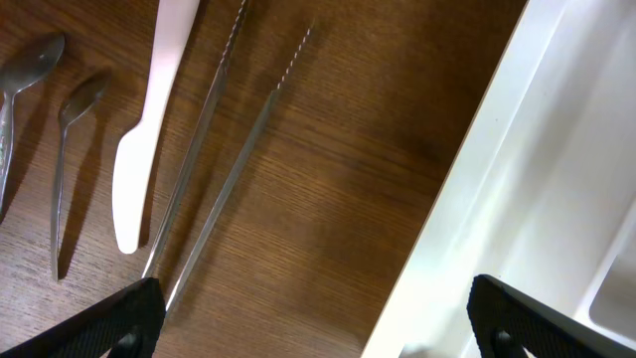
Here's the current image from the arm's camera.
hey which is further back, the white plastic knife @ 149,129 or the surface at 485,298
white plastic knife @ 149,129
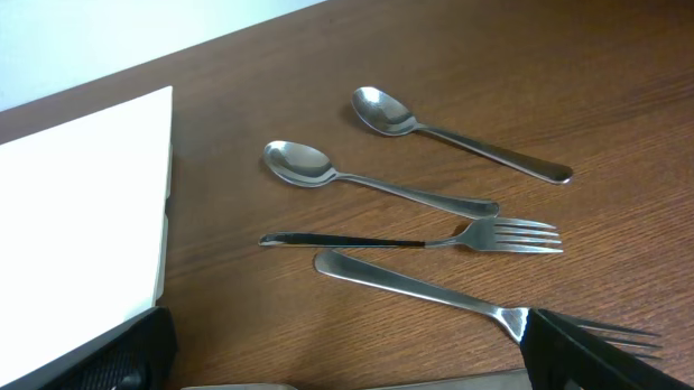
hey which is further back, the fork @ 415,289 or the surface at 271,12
surface at 271,12
